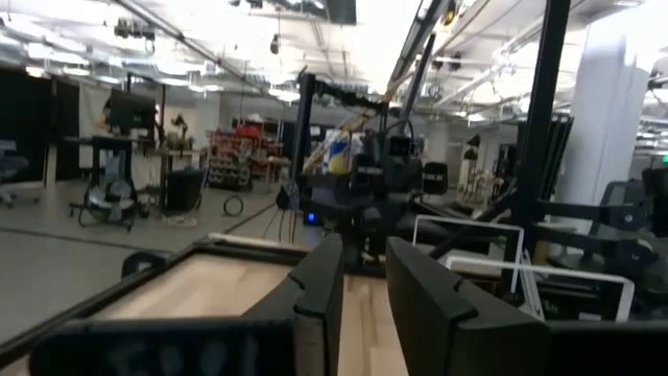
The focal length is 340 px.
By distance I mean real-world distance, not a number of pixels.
The distance from point (496, 93) to point (343, 174) is 13.3 ft.
Point (144, 73) has a depth from the camera of 15.1 ft.
From the viewpoint of this photo, point (137, 31) is 13.1 ft away.
Between point (599, 20) and point (23, 44), the one that comes first in depth is point (599, 20).
Point (343, 174) sits 2.5 ft from the camera.
Point (496, 93) sits 13.5 ft from the camera.
